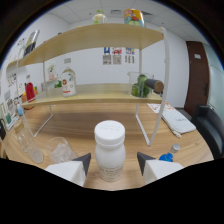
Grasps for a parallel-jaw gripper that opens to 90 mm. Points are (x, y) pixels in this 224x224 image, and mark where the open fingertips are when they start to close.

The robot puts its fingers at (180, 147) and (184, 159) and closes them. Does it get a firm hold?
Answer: No

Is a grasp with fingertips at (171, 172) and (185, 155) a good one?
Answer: No

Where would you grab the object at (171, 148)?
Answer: [[163, 150], [176, 159]]

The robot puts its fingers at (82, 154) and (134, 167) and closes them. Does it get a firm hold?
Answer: No

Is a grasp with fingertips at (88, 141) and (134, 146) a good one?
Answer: Yes

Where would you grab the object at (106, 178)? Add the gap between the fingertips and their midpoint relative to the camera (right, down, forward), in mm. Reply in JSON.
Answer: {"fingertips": [[88, 146], [131, 145]], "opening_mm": 61, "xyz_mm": [-3, 48, 117]}

